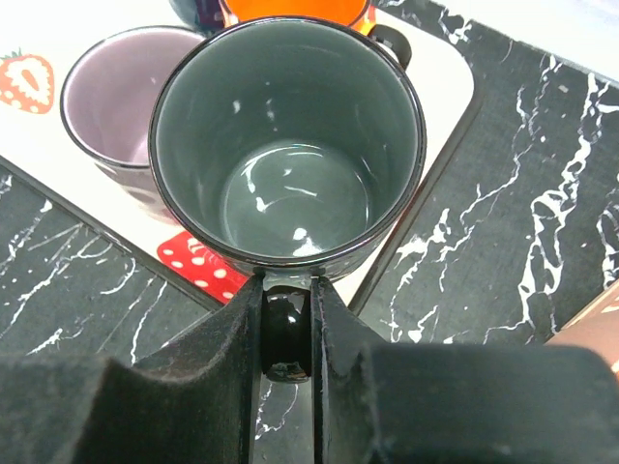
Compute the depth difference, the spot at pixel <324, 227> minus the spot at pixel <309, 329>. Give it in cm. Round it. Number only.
5
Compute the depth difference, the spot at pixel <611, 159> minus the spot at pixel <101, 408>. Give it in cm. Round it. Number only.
28
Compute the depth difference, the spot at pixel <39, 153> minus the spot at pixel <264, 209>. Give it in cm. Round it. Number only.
11
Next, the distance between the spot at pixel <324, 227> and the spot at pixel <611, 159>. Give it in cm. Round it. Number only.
27
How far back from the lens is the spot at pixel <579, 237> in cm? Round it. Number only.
29
